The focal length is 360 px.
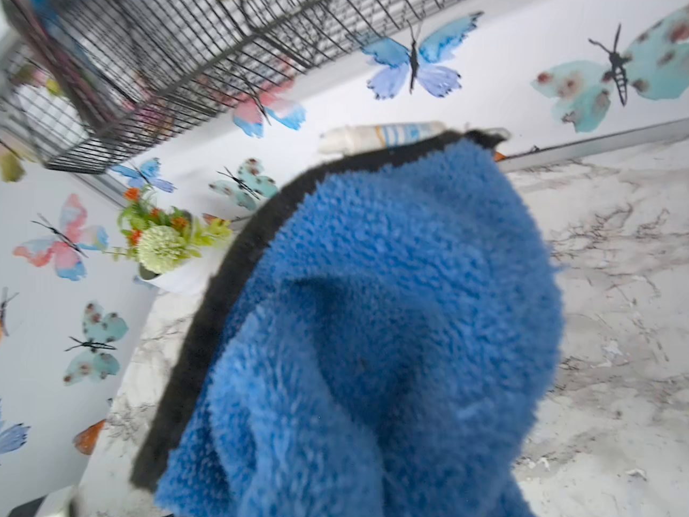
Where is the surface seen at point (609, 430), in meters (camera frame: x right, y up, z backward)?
(0.215, -0.131, -0.297)

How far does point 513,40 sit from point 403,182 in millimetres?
395

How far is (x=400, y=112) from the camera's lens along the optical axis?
0.472m

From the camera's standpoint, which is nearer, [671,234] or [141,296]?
[671,234]

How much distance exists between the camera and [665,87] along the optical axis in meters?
0.383

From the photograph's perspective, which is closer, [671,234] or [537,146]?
[671,234]

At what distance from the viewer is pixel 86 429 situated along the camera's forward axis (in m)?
0.656

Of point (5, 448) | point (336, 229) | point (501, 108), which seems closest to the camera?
point (336, 229)

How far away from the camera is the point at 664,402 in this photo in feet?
0.952

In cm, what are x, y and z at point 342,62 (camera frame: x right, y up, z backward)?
(-0.3, 21.5, -43.0)

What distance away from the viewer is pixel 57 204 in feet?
2.150

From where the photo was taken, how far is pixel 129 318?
0.746 meters

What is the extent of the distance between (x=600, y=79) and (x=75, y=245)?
33.58 inches

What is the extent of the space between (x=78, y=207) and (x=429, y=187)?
81.6cm

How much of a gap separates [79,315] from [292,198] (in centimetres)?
78.4

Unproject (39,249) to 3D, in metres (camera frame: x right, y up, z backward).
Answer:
(-0.552, 0.014, -0.625)

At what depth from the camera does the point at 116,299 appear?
730 mm

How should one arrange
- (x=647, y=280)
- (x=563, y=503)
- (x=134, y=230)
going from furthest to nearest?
(x=134, y=230) → (x=647, y=280) → (x=563, y=503)

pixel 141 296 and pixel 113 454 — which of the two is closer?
pixel 113 454

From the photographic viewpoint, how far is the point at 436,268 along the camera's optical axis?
0.218 feet

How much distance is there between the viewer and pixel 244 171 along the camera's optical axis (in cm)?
61.3

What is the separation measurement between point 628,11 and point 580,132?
12.4cm

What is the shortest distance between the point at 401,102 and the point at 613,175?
0.245m
